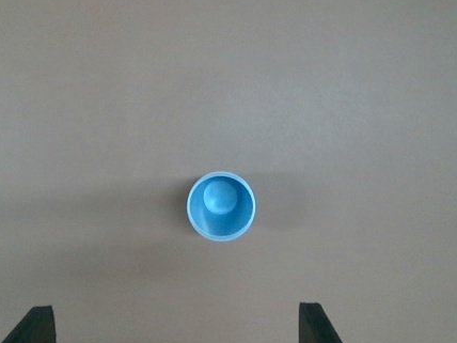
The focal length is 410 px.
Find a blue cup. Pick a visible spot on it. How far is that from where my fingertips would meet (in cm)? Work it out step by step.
Where the fingertips would meet: pixel (177, 311), depth ≈ 16.4 cm
Blue cup: pixel (221, 202), depth ≈ 57.1 cm
Forward = object depth − fingertip depth = 57.1 − 16.4 = 40.7 cm
Right of the fingertips ≈ 3.4 cm
Down from the fingertips ≈ -0.2 cm
Total distance = √(forward² + right² + down²) = √(40.7² + 3.4² + (-0.2)²) = 40.8 cm
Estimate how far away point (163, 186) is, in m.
0.580
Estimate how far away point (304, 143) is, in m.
0.570
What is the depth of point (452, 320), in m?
0.568
